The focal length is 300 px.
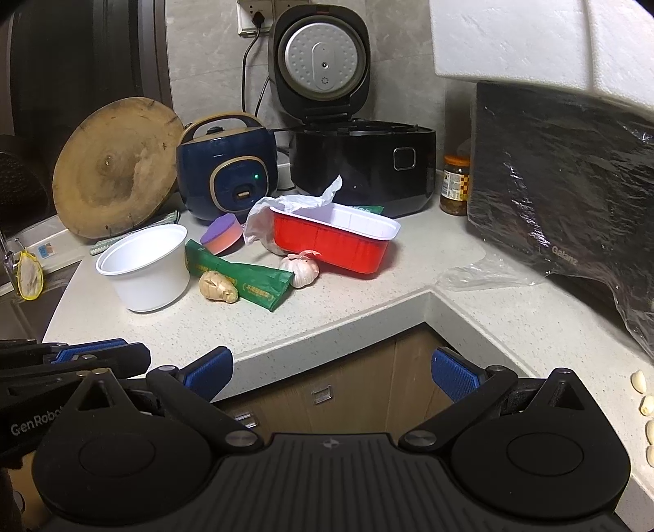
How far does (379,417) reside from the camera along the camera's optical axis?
0.491 metres

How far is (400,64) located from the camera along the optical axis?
62.7 cm

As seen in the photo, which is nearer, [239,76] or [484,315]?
[484,315]

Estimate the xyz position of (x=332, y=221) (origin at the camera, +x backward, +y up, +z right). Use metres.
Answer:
(-0.469, 0.086, 0.000)

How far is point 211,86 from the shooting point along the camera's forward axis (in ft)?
1.969

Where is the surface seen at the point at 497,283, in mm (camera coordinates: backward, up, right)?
(-367, -10, 221)

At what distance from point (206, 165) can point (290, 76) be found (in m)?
0.307

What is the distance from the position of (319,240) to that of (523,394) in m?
0.324

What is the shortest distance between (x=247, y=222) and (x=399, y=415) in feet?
1.364

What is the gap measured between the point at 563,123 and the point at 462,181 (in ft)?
0.922

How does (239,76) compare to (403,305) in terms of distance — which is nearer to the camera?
(403,305)

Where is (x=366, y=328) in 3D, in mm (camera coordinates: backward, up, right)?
(-350, -60, 40)

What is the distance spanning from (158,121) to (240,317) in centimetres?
53.2

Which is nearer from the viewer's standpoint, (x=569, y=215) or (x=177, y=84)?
(x=569, y=215)

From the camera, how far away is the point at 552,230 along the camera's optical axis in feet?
1.054

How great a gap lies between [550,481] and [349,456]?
40mm

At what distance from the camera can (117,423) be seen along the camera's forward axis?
0.050 metres

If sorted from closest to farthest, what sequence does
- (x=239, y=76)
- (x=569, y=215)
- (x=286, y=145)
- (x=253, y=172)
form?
1. (x=569, y=215)
2. (x=253, y=172)
3. (x=239, y=76)
4. (x=286, y=145)

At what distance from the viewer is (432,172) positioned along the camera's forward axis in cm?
54.1

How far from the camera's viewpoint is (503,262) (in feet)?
1.331

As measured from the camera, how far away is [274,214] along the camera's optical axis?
15.50 inches

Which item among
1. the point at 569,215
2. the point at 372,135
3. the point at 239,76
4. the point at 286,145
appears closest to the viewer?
the point at 569,215

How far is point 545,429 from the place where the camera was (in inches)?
1.94
